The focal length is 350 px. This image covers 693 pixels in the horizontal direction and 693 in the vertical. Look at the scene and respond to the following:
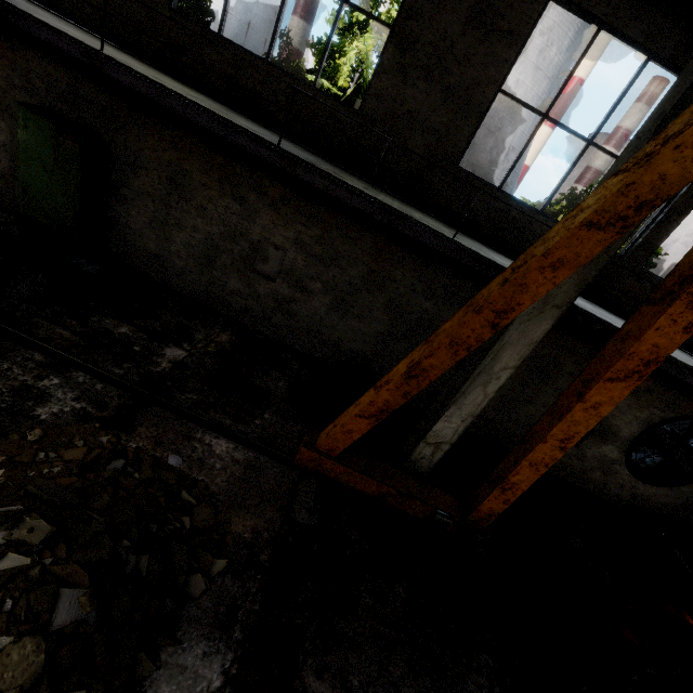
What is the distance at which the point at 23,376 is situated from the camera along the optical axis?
482cm

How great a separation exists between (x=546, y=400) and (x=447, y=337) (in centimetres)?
607

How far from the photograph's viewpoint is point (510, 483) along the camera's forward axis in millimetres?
4680

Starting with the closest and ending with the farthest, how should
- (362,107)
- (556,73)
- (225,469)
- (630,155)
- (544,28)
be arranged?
(630,155), (225,469), (362,107), (544,28), (556,73)

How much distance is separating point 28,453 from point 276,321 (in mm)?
5062

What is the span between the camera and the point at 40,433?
4.29 metres

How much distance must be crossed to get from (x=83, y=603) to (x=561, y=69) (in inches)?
3328

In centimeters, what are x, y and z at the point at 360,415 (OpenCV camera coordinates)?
(18, 90, 456)

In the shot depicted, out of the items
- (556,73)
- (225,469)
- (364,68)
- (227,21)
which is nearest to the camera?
(225,469)

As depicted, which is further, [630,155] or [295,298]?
[295,298]

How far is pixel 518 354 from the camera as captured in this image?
4652 millimetres

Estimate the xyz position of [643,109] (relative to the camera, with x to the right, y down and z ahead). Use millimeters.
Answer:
(54417, -43316, 63438)

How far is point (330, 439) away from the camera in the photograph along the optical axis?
498 cm

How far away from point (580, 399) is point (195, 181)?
25.3 ft

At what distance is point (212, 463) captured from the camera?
5004 millimetres

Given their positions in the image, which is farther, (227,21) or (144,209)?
(227,21)

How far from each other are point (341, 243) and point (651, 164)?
5.44 metres

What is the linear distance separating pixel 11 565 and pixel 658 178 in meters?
5.73

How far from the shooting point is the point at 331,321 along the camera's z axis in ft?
26.6

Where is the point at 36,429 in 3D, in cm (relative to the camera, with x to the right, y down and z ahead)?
(-386, 103, 431)

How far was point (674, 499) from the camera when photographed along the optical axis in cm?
892

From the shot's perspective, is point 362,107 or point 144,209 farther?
point 144,209

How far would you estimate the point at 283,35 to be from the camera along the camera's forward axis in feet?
38.2
